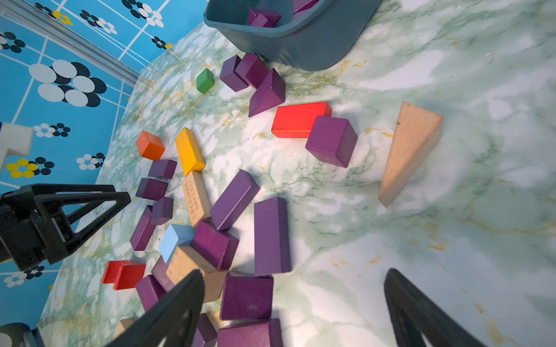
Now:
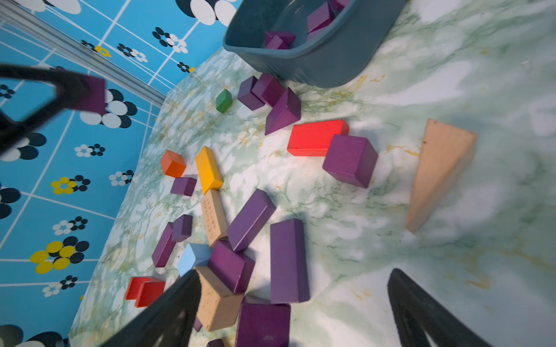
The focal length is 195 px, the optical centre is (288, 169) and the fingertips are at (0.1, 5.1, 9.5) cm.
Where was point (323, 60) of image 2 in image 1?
[308, 42]
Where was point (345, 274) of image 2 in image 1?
[325, 246]
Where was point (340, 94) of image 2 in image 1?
[323, 77]
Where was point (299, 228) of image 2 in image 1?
[282, 206]
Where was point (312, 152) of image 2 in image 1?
[295, 134]
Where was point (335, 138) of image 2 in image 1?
[318, 120]
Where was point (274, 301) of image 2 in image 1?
[258, 274]
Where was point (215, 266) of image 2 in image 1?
[198, 245]
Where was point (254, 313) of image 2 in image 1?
[239, 285]
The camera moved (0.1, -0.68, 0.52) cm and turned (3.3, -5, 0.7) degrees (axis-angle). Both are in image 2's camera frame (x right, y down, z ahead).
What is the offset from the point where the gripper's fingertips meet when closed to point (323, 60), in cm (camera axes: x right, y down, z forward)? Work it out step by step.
In image 1: (308, 42)
Lens distortion: small
Without the rotation = (308, 42) rotated by (-3.3, 5, -0.7) degrees = (323, 56)
Disparity in y = 56 - 60 = -4 px, too small to triangulate
Estimated depth: about 17.3 cm
Right of the camera: about 3.1 cm
Down from the camera: about -9.1 cm
Offset = (right, down, depth) - fingertips = (3.1, -9.1, 17.3) - (0.1, 5.1, 9.5) = (3.0, -14.2, 7.8) cm
Is that point where the fingertips would close? no
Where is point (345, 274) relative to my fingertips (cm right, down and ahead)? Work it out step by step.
In image 1: (325, 246)
Lens distortion: small
Without the rotation = (325, 246) rotated by (-3.3, 5, -0.7) degrees = (345, 261)
Disparity in y = 261 - 274 = -13 px
Pixels from centre = 261 - 169 = 92 px
Depth = (focal length * move down - pixels from centre * move ahead) / disparity = (195 * (-0.68) - 92 * 0.52) / (-13) = (-132.6 - 47.84) / (-13) = -180.44 / (-13) = 13.9 cm
Right of the camera: about 4.1 cm
Down from the camera: about 7.0 cm
Offset = (right, down, depth) - fingertips = (4.1, 7.0, 13.9) - (0.1, 5.1, 9.5) = (4.0, 1.9, 4.4) cm
Is that point where the fingertips would close? no
